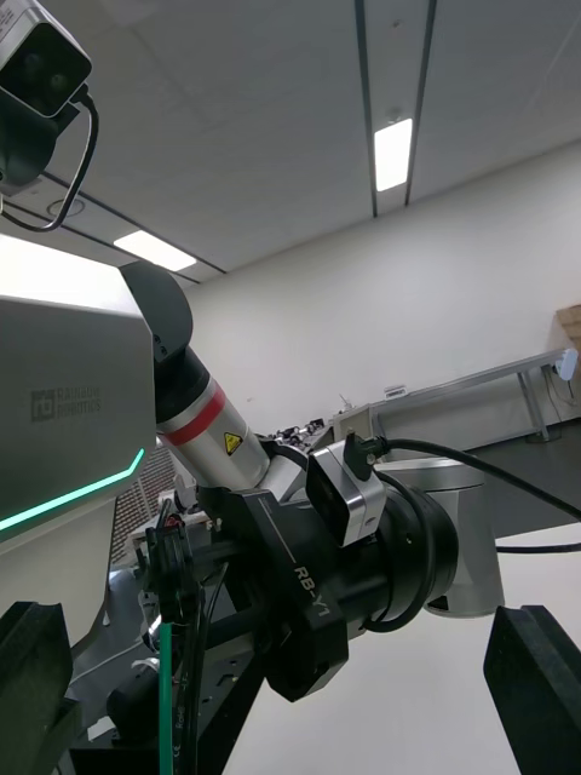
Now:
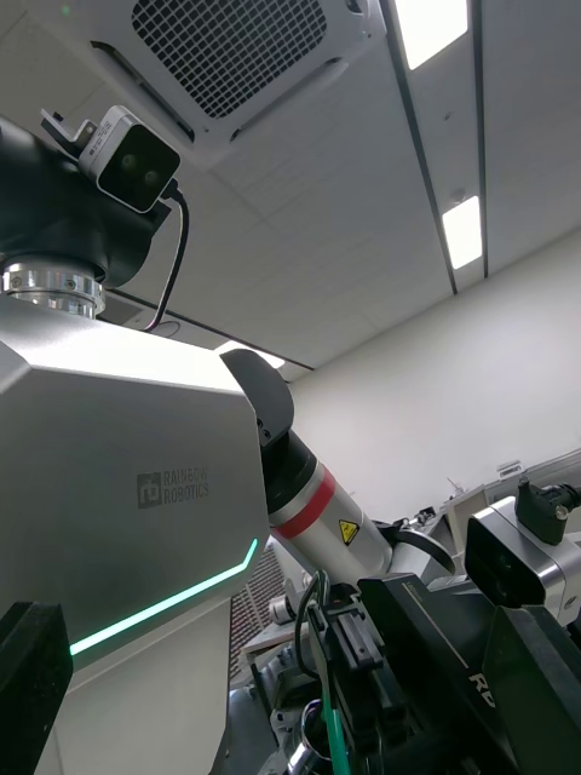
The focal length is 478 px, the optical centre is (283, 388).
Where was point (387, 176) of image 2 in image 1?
[326, 78]
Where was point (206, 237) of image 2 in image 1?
[120, 108]
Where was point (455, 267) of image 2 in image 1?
[379, 189]
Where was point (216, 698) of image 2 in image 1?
[95, 579]
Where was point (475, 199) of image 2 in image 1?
[409, 121]
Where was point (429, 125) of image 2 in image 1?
[377, 29]
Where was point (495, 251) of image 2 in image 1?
[419, 180]
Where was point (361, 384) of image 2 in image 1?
[271, 295]
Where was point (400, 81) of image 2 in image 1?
out of view
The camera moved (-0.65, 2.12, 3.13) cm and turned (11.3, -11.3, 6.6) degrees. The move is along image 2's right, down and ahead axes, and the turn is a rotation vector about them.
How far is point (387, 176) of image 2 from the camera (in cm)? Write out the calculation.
Same point in image 1: (326, 78)
Lens distortion: small
With the camera's turn undone = (326, 78) rotated by (-11.3, 11.3, -6.6) degrees = (386, 184)
Parallax in y = 184 - 176 = 8 px, too small to triangulate
Estimated depth: about 283.9 cm
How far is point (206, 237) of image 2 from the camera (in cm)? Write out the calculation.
Same point in image 1: (120, 108)
Lens distortion: small
With the camera's turn undone = (120, 108) rotated by (-11.3, 11.3, -6.6) degrees = (207, 245)
Parallax in y = 245 - 237 = 8 px, too small to triangulate
Estimated depth: about 277.2 cm
